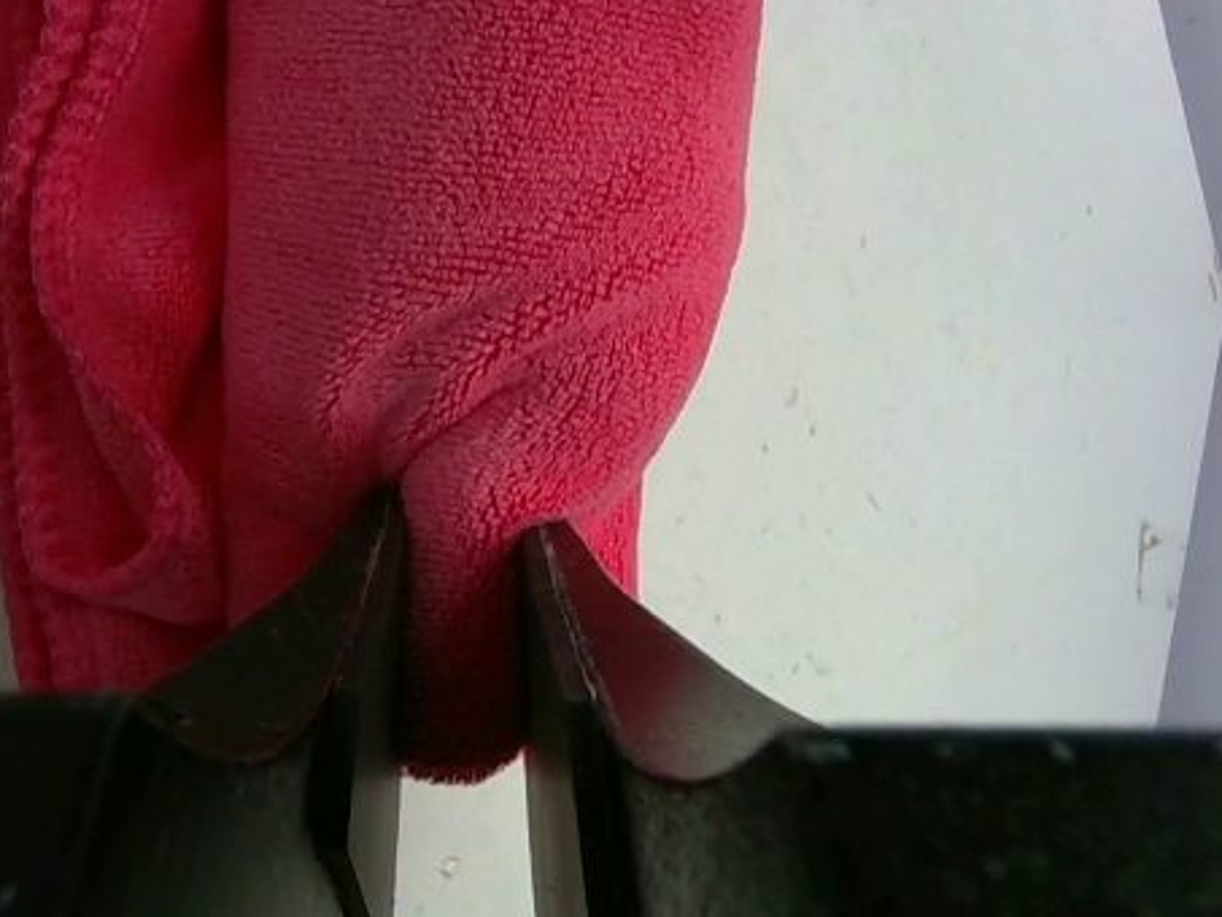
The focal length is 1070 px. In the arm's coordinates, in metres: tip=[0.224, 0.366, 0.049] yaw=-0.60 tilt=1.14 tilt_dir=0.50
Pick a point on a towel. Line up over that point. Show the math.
Towel: at (346, 39)
Spot straight below the gripper: (294, 512)
Error right in the image ≈ -0.025 m, ignoring height (the point only appears right of the landing spot because of the viewpoint)
Error up in the image ≈ 0.060 m
Image right, in the arm's axes = (cos(yaw), sin(yaw)) = (cos(-0.60), sin(-0.60)) = (0.825, -0.565)
Image up, in the arm's axes = (-sin(yaw), cos(yaw)) = (0.565, 0.825)
Move = error right * image right + error up * image up = -0.025 * (0.825, -0.565) + 0.060 * (0.565, 0.825) = (0.013, 0.064) m
New position = tip + move = (0.224, 0.366) + (0.013, 0.064) = (0.237, 0.430) m
Length of the move = sqrt(0.013^2 + 0.064^2) = 0.065 m
Lined up before the move (within 0.02 m)? 0.065 >= 0.02, so no
